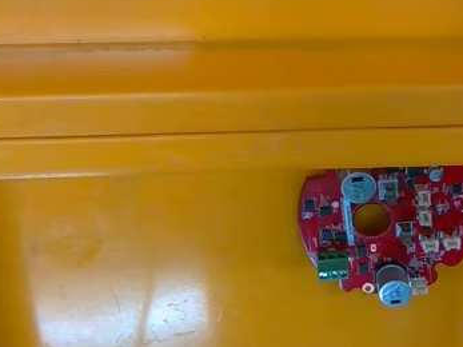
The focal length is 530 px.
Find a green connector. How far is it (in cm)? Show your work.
Position in the image: (327, 264)
Edges: (318, 265), (347, 265)
Span in the image = 347 − 318 = 29 px
True span ≈ 1.5 cm
Depth = focal length × true span / span in the image = 530 × 1.5 / 29 = 27.4 cm
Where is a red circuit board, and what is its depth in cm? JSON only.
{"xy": [423, 223], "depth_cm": 25.6}
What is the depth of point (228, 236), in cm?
27.0
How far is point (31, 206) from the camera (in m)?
0.255
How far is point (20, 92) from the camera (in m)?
0.179
